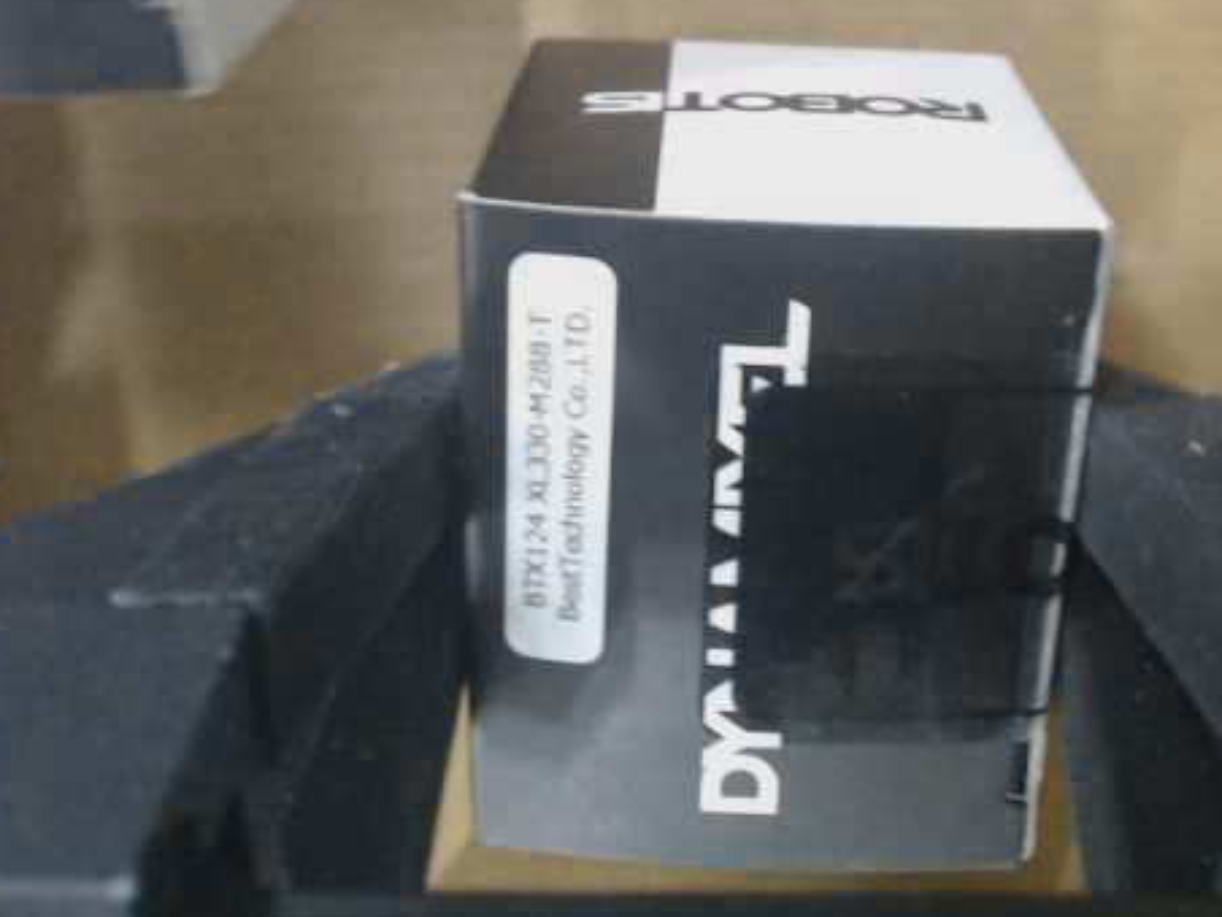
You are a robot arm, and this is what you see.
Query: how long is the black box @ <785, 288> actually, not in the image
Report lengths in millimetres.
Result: 72 millimetres
